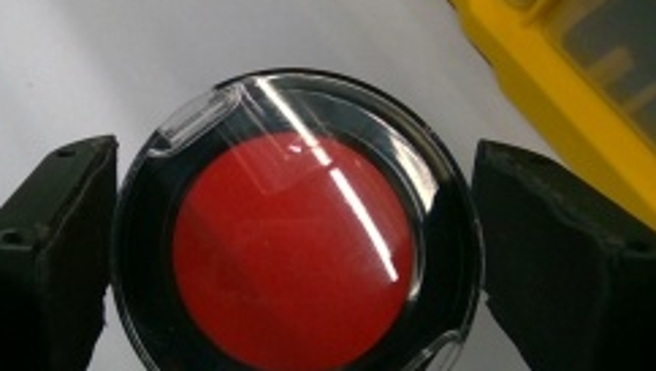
Is the spot at pixel (538, 326) at less than 2 in from the camera?
(A) Yes (B) No
B
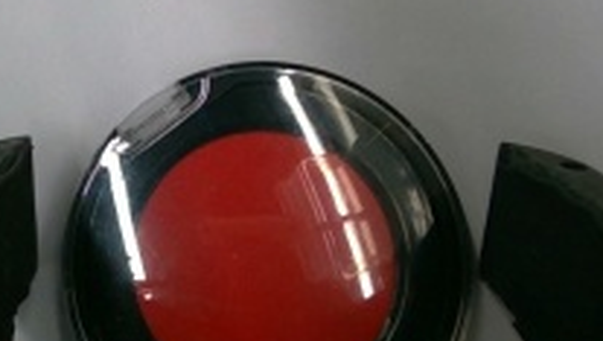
Is the compact at (269, 263) at less than 1.6 in from the camera?
(A) No (B) Yes
A
